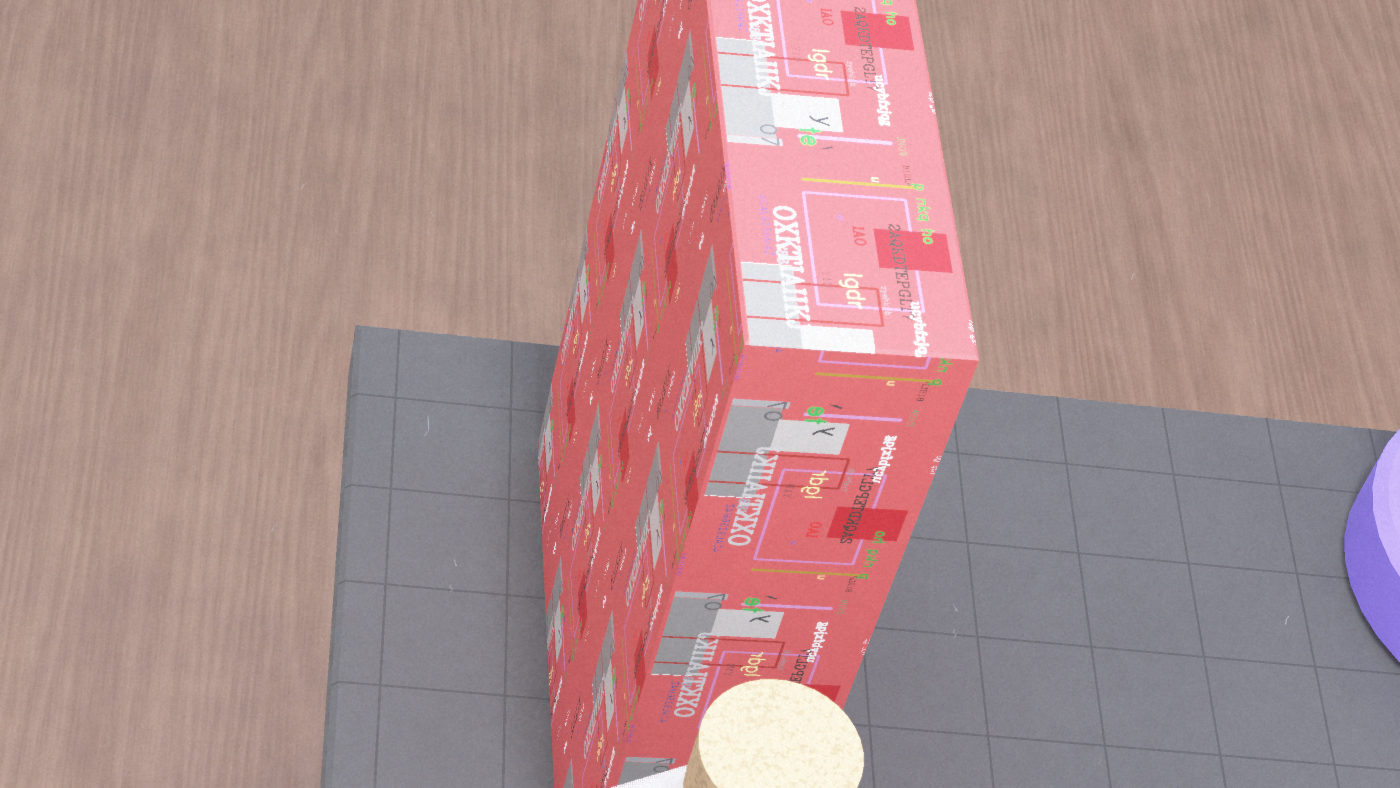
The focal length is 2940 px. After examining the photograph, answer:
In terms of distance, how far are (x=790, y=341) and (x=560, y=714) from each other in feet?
0.860

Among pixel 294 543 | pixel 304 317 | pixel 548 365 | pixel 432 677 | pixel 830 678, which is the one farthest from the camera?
pixel 304 317

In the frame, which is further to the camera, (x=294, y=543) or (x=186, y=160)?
(x=186, y=160)

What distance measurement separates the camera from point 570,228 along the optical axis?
231.6cm

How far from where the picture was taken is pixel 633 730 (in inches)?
29.70

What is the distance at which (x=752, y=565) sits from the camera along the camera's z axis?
0.703m

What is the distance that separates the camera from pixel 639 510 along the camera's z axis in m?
0.760

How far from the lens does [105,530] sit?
6.716ft

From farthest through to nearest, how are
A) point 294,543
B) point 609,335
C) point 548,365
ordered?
point 294,543
point 548,365
point 609,335

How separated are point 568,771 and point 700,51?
0.785 ft

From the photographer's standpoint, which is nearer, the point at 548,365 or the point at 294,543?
the point at 548,365

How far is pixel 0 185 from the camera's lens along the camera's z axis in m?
2.235

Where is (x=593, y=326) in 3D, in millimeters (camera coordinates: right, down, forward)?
(-31, -20, 858)

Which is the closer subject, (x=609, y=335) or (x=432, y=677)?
(x=609, y=335)

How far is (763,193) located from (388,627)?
0.284m

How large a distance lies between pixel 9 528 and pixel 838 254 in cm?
146.7

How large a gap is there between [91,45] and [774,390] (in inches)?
70.48

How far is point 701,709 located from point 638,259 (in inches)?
4.86

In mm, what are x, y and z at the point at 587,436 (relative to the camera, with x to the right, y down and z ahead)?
(-33, 12, 856)

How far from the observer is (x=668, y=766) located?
769 mm

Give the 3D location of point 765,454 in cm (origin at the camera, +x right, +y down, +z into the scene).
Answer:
(1.5, 1.4, 67.1)

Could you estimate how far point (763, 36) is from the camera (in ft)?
2.315

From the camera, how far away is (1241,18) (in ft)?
8.651
